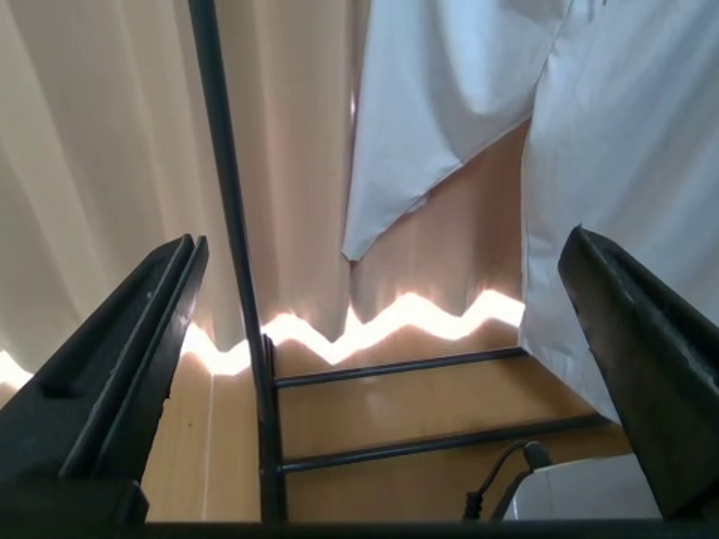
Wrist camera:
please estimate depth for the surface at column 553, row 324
25.9 inches
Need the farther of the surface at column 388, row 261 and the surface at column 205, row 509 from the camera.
The surface at column 388, row 261
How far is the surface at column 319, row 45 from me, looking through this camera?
24.8 inches
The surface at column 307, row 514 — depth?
28.4 inches
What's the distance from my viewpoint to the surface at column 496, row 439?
32.0 inches
